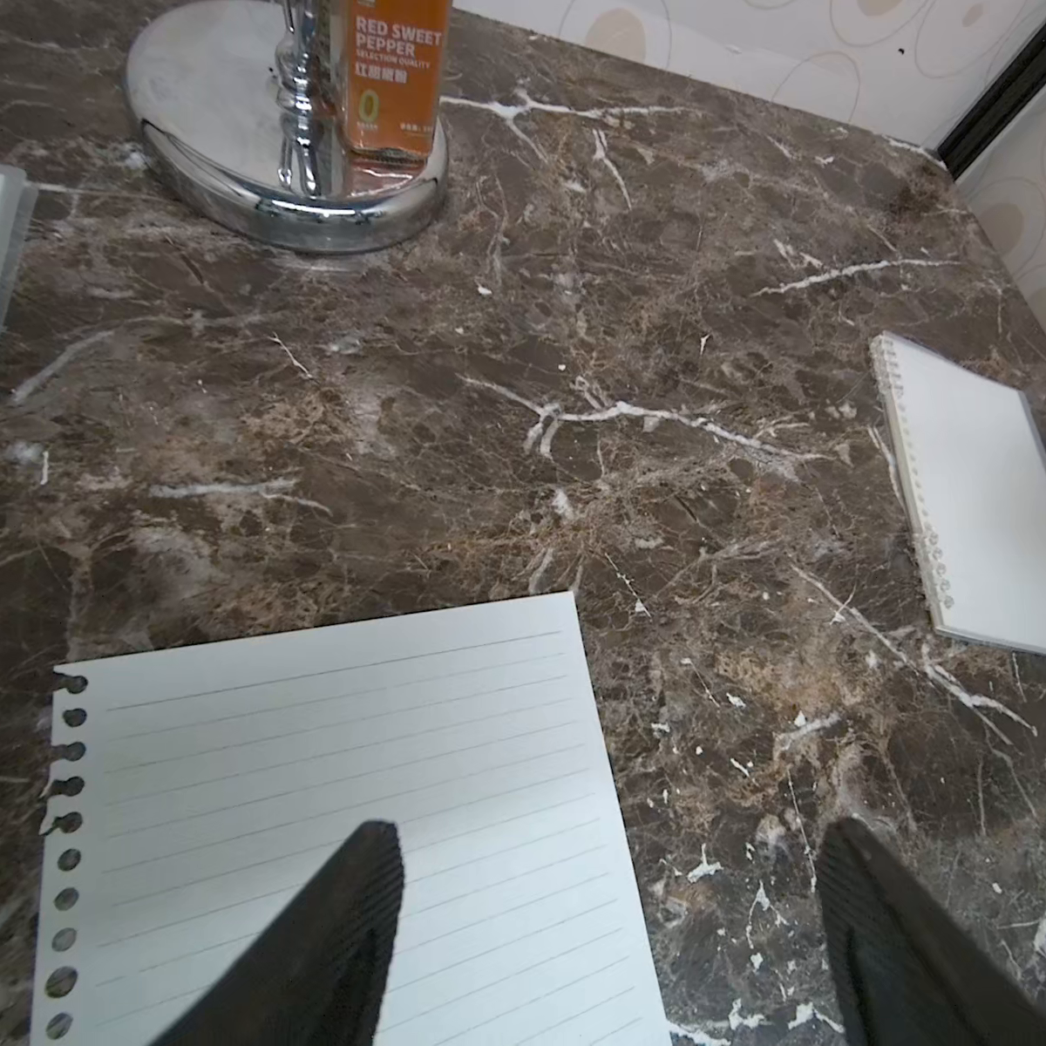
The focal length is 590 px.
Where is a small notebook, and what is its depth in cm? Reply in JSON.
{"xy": [990, 506], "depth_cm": 40.2}
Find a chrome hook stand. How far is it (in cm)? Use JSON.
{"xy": [282, 164], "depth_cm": 27.0}
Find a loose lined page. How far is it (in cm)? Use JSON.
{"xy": [336, 816], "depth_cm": 19.6}
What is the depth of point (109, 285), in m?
0.239
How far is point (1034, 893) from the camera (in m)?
0.291
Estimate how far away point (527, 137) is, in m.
0.379
